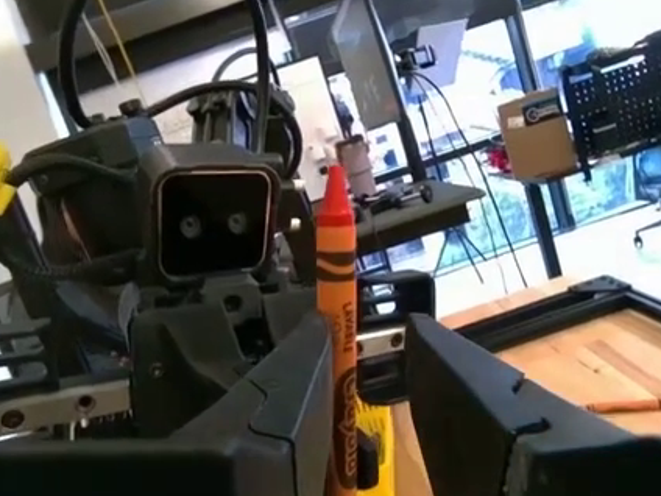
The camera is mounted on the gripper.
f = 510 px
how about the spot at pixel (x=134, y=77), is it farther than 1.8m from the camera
Yes
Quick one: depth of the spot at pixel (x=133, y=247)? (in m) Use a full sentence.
The estimated depth of the spot at pixel (x=133, y=247) from the camera is 0.239m.
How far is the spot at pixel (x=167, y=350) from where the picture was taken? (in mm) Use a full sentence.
The spot at pixel (x=167, y=350) appears at a camera distance of 159mm.
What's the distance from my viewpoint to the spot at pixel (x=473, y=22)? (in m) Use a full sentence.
In camera coordinates, the spot at pixel (x=473, y=22) has a depth of 3.526m.
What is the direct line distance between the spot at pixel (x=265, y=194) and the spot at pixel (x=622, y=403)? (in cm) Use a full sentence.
The direct distance between the spot at pixel (x=265, y=194) and the spot at pixel (x=622, y=403) works out to 45.5cm.
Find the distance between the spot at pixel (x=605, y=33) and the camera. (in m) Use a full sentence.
The estimated depth of the spot at pixel (x=605, y=33) from the camera is 3.457m.
